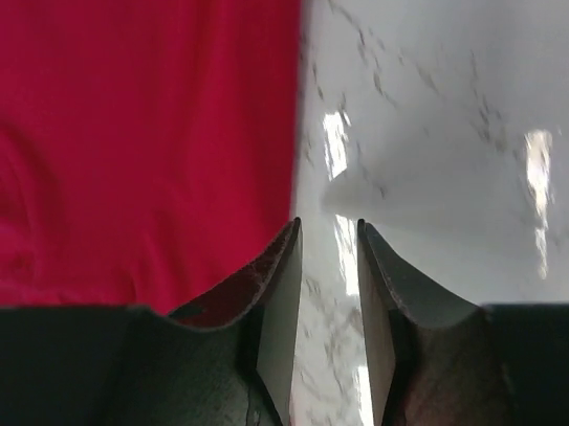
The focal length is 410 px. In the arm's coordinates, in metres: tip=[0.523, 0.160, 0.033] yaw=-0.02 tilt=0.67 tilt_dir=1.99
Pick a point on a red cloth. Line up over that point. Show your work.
Red cloth: at (150, 34)
Where the gripper would land: (341, 217)
Error right in the picture ≈ -0.075 m
Error up in the picture ≈ 0.072 m
Picture right, in the arm's axes = (cos(yaw), sin(yaw)) = (cos(-0.02), sin(-0.02)) = (1.000, -0.020)
Picture up, in the arm's axes = (-sin(yaw), cos(yaw)) = (0.020, 1.000)
Move = error right × picture right + error up × picture up = -0.075 × (1.000, -0.020) + 0.072 × (0.020, 1.000) = (-0.074, 0.073) m
New position = tip + move = (0.523, 0.160) + (-0.074, 0.073) = (0.449, 0.233) m
Length of the move = √((-0.074)² + 0.073²) = 0.104 m
Lined up already (within 0.02 m)? 0.104 ≥ 0.02, so no
